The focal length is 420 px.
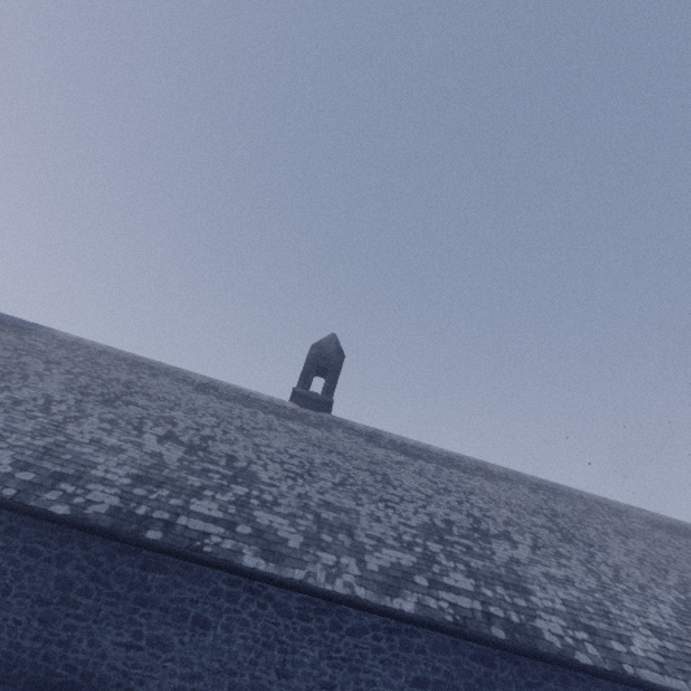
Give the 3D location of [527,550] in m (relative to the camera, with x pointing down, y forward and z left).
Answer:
(6.36, 12.37, -5.63)

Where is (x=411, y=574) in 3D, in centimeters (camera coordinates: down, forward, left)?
(569, 996, -163)

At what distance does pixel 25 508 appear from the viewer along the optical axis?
8727 millimetres

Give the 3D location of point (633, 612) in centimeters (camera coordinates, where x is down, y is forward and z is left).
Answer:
(742, 1093, -796)

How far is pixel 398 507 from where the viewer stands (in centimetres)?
1274

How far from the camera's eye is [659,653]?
32.0ft

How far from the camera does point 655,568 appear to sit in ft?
43.9

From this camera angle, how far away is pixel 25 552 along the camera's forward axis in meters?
8.52

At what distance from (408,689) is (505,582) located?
12.6 ft

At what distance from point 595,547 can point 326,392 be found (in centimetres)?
1141

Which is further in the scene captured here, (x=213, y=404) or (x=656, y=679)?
(x=213, y=404)

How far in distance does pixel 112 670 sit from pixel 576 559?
12.7 m

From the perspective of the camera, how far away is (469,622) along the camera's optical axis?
9.03 meters

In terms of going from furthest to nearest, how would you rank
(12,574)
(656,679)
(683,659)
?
1. (683,659)
2. (656,679)
3. (12,574)

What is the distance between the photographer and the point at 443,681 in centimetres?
846

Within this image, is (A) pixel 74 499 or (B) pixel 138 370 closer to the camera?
(A) pixel 74 499

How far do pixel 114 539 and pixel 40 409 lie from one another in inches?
219

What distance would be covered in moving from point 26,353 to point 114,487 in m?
8.24

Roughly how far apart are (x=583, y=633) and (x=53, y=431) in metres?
14.5

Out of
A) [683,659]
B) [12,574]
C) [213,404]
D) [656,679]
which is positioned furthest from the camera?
[213,404]

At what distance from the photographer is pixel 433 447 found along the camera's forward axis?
17.6 meters

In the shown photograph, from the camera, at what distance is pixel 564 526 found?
1445cm

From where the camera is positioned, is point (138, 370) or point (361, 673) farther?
point (138, 370)
